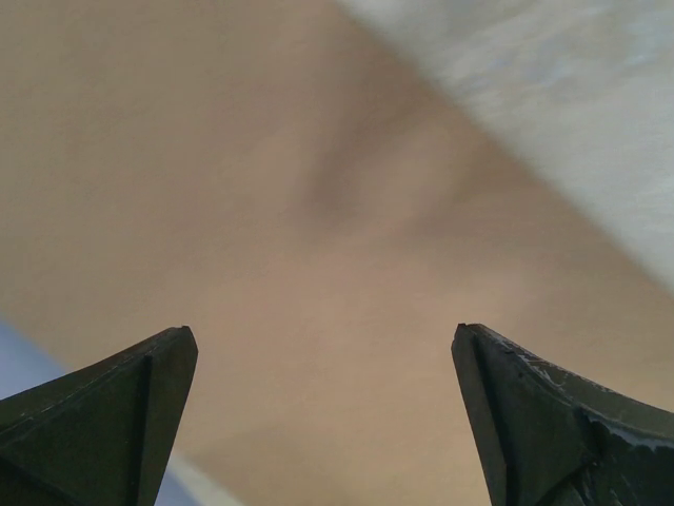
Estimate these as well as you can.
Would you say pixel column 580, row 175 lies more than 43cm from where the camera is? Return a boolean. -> False
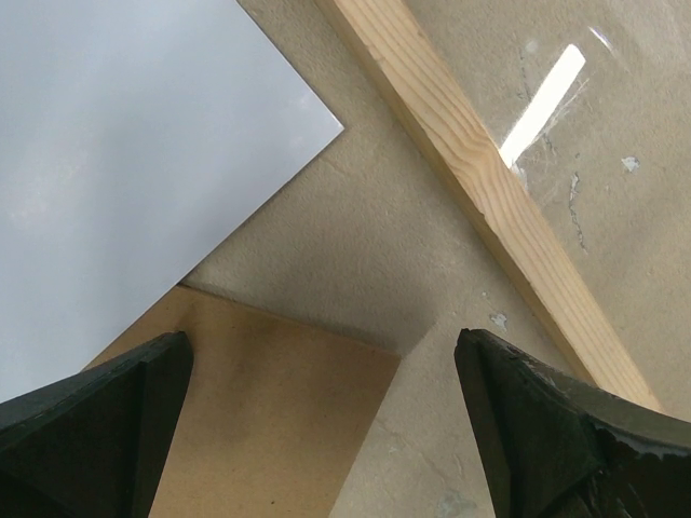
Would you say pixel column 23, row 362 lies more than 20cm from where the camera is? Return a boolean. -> False
